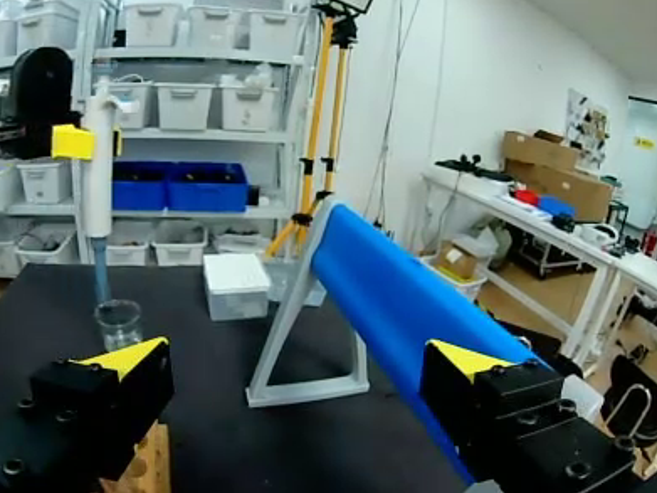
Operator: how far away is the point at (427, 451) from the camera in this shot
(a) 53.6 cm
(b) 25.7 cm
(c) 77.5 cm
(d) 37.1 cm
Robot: d
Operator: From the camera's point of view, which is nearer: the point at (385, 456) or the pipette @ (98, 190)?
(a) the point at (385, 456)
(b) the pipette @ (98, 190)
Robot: b
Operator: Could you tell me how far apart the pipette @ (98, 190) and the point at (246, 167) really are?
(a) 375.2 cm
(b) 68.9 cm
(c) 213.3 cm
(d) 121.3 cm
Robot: c
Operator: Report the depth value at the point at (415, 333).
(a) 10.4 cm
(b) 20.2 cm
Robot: b
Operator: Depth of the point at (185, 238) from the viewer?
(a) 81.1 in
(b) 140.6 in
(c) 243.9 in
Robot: a
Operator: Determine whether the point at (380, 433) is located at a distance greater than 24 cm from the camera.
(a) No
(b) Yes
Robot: b
